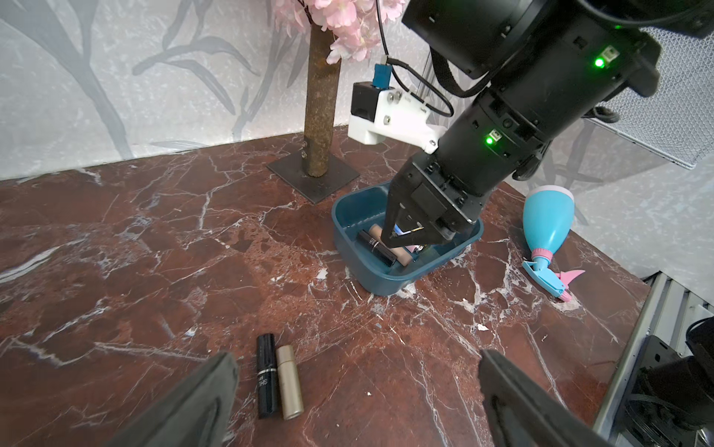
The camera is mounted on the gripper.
the depth at the surface at (357, 44)?
[a] 32.9 centimeters
[b] 21.6 centimeters
=> [a]
I'd like to know the distance between the surface at (357, 44) and the surface at (582, 293).
[a] 107.0 centimeters
[b] 54.4 centimeters
[c] 150.1 centimeters
[d] 76.3 centimeters
=> [b]
The surface at (483, 329) farther than the surface at (447, 26) by?
[a] 10.9 centimeters
[b] 23.5 centimeters
[c] 50.9 centimeters
=> [b]
what is distance of the surface at (148, 69) to the camera
[a] 60.8 centimeters
[b] 43.0 centimeters
=> [b]
Would you say the surface at (192, 101) lies more than 39 centimeters from where the camera is?
[a] Yes
[b] No
=> [a]
Depth reading at the surface at (81, 317)?
[a] 14.7 centimeters
[b] 28.4 centimeters
=> [b]
